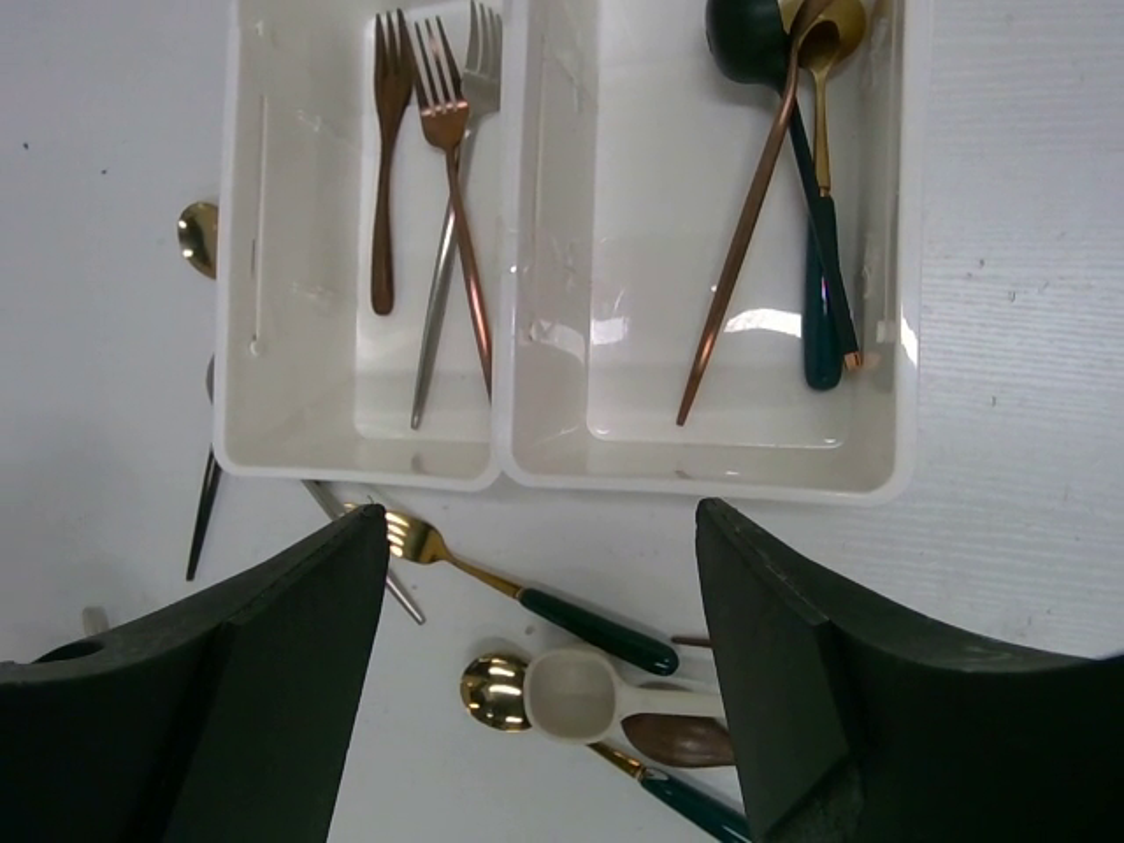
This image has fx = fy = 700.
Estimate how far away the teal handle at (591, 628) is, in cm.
34.4
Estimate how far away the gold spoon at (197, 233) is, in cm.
40.7
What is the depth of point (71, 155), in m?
0.47
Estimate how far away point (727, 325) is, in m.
0.32
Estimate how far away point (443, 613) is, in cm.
37.5
